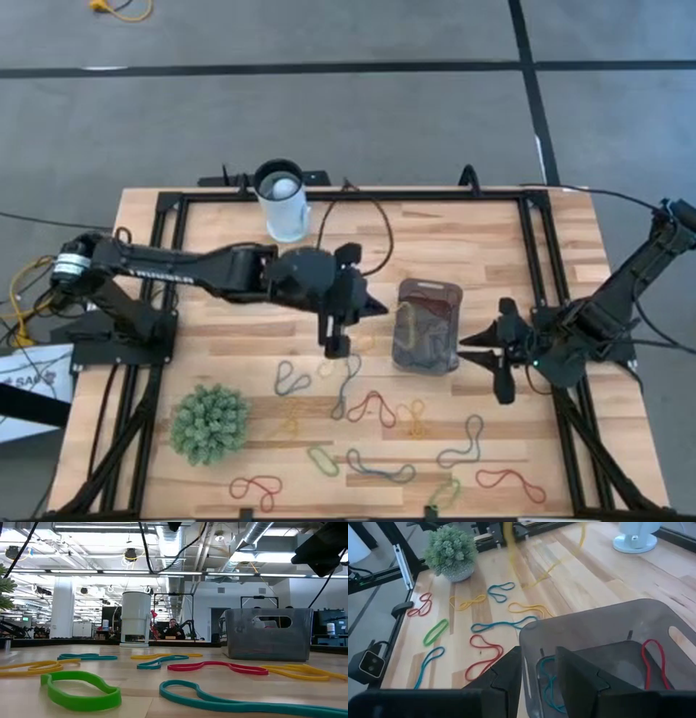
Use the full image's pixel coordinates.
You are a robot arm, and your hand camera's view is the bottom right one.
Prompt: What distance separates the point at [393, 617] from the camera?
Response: Approximately 0.492 m

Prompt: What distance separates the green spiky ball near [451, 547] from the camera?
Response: Approximately 0.450 m

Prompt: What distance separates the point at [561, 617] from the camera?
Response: Approximately 0.254 m

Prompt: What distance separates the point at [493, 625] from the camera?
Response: Approximately 0.390 m

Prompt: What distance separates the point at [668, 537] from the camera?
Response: Approximately 0.470 m

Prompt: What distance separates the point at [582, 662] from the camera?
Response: Approximately 0.082 m

